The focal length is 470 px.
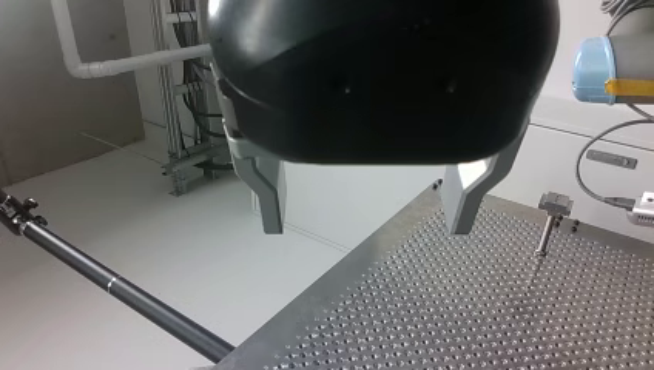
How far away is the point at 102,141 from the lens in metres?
2.73

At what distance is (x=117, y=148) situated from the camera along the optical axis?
9.292 feet

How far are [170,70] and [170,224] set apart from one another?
80.0 centimetres

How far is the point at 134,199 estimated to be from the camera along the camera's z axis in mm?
2357

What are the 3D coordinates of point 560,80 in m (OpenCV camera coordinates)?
(0.601, -0.313, 1.239)

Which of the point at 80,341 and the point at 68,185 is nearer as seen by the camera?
the point at 80,341

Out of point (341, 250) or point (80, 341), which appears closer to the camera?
point (80, 341)

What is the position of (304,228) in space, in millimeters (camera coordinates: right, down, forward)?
(-128, 136, 2167)

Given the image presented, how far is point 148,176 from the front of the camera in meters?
2.58

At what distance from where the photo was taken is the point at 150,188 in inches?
96.98

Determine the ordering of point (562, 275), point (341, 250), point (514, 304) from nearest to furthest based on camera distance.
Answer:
point (514, 304) < point (562, 275) < point (341, 250)

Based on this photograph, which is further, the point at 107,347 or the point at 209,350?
the point at 107,347

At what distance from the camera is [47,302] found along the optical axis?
1.77m

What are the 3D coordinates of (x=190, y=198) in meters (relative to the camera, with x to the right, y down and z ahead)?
(-0.724, -0.008, 2.395)

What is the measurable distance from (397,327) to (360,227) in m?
1.37

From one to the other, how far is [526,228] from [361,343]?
0.43 m

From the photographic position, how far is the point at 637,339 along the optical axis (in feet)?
2.03

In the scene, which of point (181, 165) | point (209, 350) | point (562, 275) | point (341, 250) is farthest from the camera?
point (181, 165)

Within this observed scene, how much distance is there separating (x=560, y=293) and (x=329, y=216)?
4.606 ft

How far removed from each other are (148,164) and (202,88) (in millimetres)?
594

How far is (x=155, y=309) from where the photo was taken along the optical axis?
25.72 inches

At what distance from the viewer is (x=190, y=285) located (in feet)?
5.89

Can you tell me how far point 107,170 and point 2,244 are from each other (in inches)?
26.78
